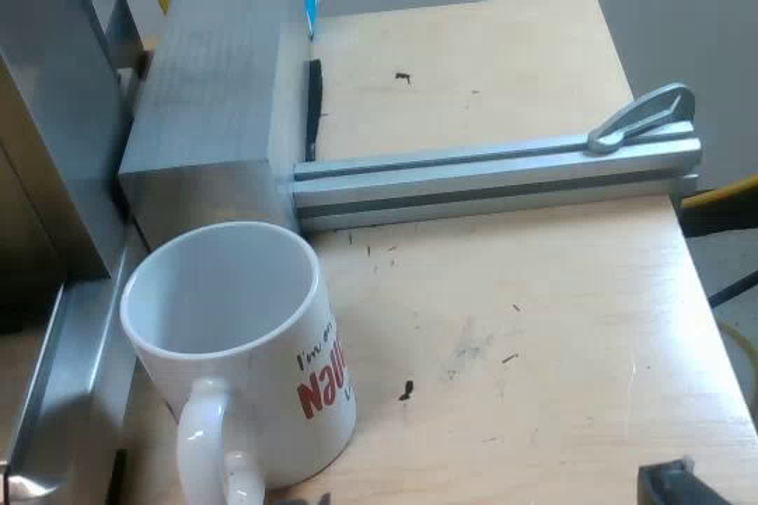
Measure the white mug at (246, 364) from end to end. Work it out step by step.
Real span ≈ 12.1 cm
Edges: (197, 228), (289, 483)
Span in the image = sqrt((289 - 197)^2 + (483 - 228)^2) = 271 px
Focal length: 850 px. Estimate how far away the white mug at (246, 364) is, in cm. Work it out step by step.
Distance from the camera = focal length * real span / span in the image = 850 * 12.1 / 271 = 38.0 cm
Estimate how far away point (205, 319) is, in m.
0.402
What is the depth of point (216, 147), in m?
0.444
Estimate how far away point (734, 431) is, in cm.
40.0
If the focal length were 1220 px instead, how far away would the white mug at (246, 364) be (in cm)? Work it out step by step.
Distance from the camera = focal length * real span / span in the image = 1220 * 12.1 / 271 = 54.5 cm
